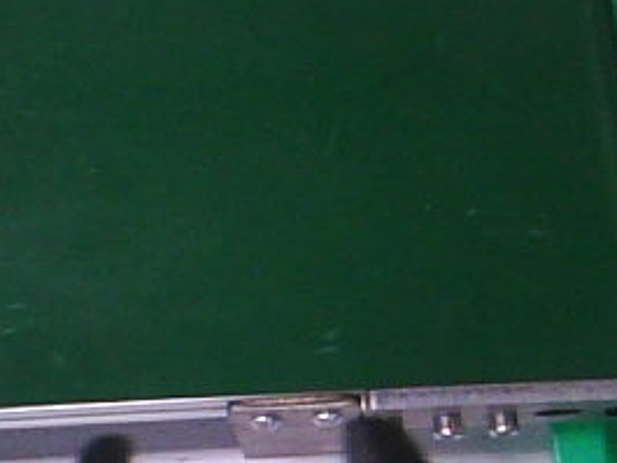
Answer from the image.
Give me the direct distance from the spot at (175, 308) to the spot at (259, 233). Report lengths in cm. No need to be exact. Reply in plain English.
The Euclidean distance from the spot at (175, 308) to the spot at (259, 233) measures 3 centimeters.
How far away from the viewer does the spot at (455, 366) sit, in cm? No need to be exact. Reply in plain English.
The spot at (455, 366) lies at roughly 28 centimeters from the camera.
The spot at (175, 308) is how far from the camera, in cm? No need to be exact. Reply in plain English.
Relative to the camera, the spot at (175, 308) sits at a depth of 29 centimeters.
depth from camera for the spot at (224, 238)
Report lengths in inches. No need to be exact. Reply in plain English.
From the viewpoint of this photo, the spot at (224, 238) is 12 inches away.
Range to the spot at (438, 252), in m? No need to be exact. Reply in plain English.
The spot at (438, 252) appears at a camera distance of 0.29 meters.
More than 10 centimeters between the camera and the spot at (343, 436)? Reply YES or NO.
YES
